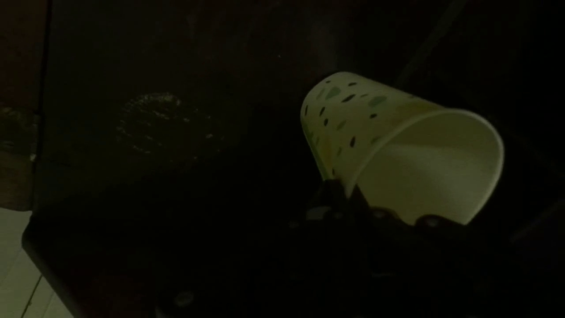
Which is the more faraway one, the speckled paper cup at (375, 123) or point (42, 139)? Tell me briefly.
=> Point (42, 139), it's more distant.
Give me the depth of point (148, 198). Tell me briefly.
=> About 0.279m from the camera.
i need the depth for point (489, 172)
Tell me briefly.
=> Around 0.161m.
Checking: how far is point (175, 66) from my camera right now? Tell me briefly.
=> It's roughly 0.213m from the lens.
How far back from the lens is point (484, 43)? Tell me briefly.
=> 0.237m, roughly.
How far is point (182, 154) away from the speckled paper cup at (375, 123)? Tell me briefly.
=> roughly 0.162m
